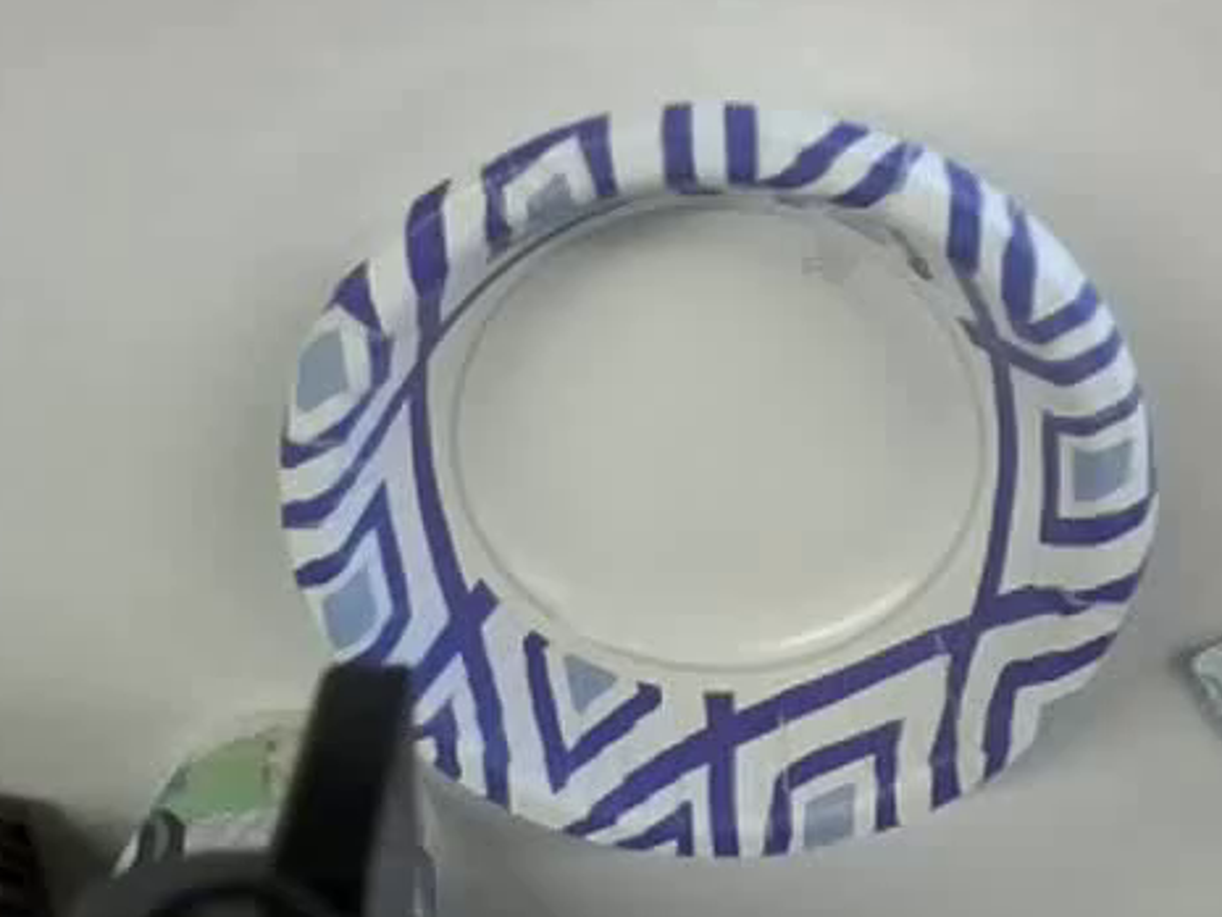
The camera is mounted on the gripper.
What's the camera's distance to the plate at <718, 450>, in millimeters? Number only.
360

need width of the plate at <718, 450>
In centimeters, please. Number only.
14.7

